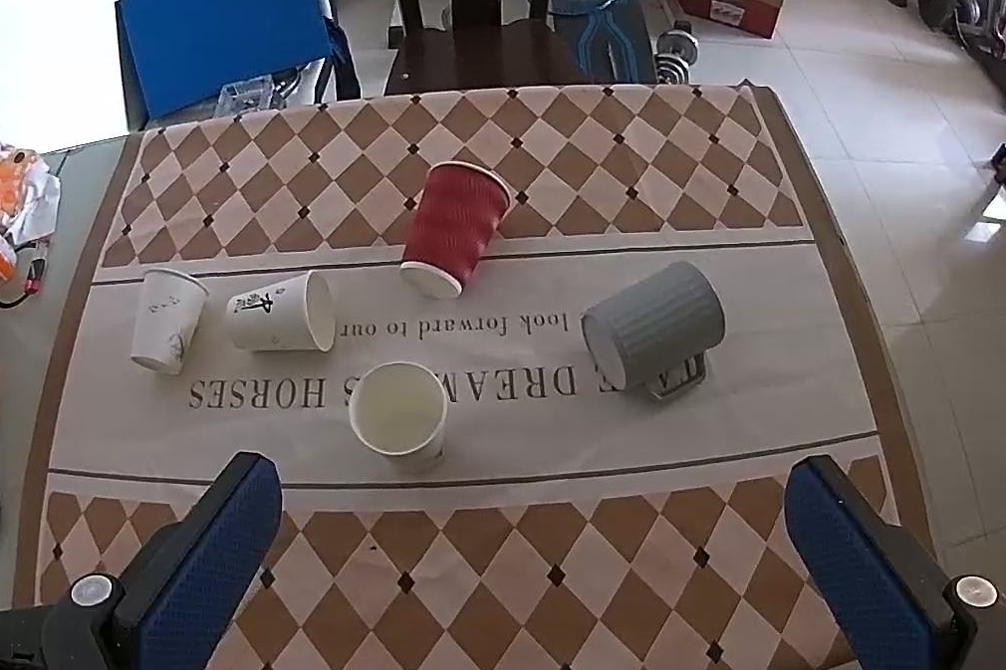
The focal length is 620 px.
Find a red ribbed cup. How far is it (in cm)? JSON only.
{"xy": [452, 228], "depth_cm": 55.9}
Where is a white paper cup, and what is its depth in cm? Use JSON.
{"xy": [399, 412], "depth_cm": 47.4}
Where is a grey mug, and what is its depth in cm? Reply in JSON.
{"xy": [653, 335], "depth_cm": 49.5}
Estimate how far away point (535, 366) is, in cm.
56.0
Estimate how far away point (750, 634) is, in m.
0.43
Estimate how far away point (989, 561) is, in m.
1.06
